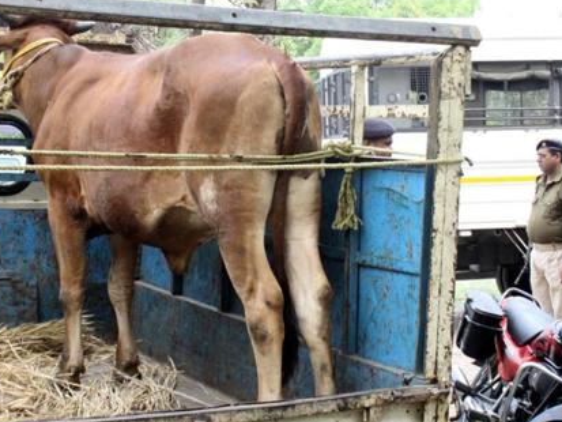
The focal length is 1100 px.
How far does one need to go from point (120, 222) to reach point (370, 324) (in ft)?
4.15

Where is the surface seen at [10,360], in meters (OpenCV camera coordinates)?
(-1.42, 0.78, 5.76)

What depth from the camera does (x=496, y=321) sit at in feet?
19.8

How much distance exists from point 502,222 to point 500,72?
190cm

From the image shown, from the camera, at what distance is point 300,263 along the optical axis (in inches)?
184

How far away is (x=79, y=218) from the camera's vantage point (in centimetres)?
549

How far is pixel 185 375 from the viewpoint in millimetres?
5936

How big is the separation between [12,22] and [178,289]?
175 centimetres

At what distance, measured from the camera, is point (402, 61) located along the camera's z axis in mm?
4472

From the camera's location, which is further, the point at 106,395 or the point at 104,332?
the point at 104,332

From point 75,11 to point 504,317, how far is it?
3.47 m

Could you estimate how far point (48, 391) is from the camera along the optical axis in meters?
5.15

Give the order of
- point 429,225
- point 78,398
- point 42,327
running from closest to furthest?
point 429,225, point 78,398, point 42,327

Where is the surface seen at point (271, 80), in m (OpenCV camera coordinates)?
(-0.04, -0.52, 4.43)

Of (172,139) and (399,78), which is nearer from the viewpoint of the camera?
(172,139)

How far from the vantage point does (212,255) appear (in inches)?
223

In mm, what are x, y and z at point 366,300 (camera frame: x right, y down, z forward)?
(356, 371, 4594)

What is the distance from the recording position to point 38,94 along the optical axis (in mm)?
5927

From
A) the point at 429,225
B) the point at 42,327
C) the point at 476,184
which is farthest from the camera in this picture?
the point at 476,184

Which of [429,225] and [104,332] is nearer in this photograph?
[429,225]

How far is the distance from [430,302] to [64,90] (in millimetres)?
2511

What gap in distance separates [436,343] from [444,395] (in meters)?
0.19

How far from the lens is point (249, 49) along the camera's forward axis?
4563mm
